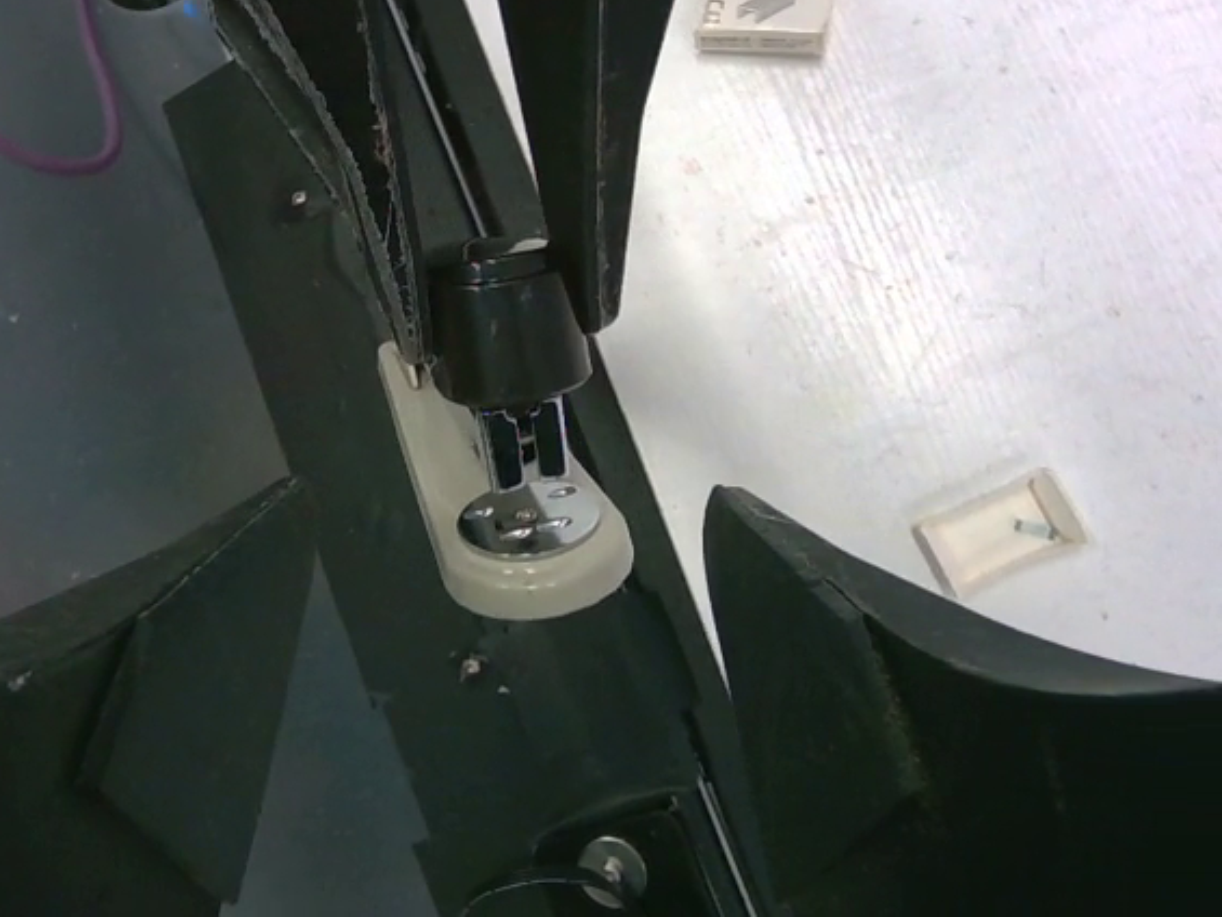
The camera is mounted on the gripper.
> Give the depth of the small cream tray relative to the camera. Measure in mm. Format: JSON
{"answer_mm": 332}
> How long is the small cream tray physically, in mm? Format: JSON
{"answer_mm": 57}
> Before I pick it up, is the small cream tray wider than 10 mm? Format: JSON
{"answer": true}
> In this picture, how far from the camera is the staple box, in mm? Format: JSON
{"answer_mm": 350}
